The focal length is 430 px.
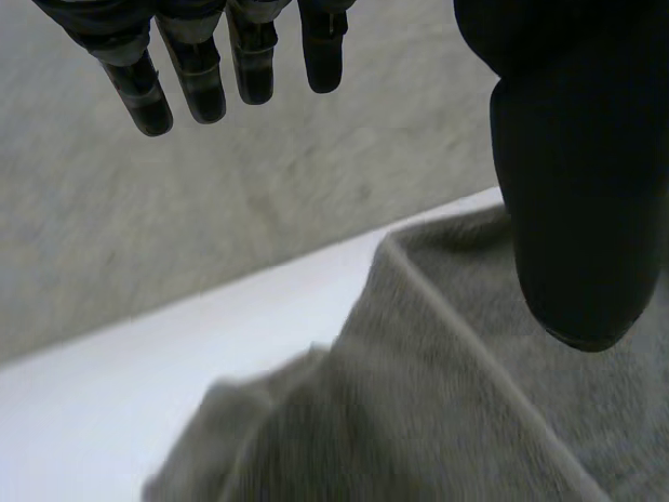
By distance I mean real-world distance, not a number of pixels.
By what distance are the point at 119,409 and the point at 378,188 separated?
529 millimetres

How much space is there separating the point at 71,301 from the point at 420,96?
2.155ft

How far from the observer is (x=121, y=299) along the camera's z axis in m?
0.642

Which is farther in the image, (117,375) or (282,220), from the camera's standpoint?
(282,220)

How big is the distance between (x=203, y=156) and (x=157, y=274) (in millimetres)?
194

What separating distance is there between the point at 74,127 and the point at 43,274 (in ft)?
0.690

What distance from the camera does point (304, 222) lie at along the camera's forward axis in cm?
72.4

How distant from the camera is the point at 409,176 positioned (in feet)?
2.560

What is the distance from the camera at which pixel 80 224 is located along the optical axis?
1.979ft

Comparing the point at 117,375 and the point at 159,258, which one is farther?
the point at 159,258

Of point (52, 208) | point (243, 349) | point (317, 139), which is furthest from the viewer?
point (317, 139)

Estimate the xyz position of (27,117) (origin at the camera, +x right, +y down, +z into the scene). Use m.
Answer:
(-0.402, -0.175, 0.556)

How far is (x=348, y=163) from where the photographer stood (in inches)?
28.85

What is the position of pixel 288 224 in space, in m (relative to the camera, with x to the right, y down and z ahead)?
(-0.078, -0.045, 0.715)

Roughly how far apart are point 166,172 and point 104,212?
105 millimetres

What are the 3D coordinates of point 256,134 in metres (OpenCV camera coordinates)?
(-0.122, -0.182, 0.667)

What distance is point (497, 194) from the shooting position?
0.798 meters

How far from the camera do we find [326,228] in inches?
29.21

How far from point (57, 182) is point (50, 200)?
0.028 metres

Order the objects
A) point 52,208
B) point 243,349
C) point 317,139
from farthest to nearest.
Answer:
1. point 317,139
2. point 52,208
3. point 243,349

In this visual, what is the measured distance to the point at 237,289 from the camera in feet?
2.150

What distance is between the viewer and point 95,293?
2.059 feet
